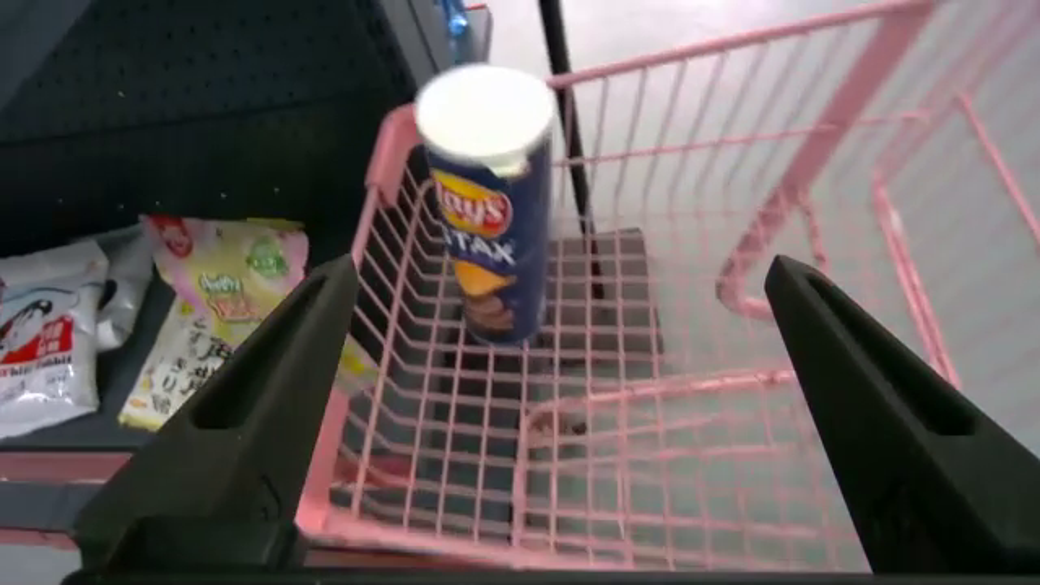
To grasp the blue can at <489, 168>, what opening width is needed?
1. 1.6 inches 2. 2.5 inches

2

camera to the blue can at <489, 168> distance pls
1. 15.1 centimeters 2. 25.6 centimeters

2

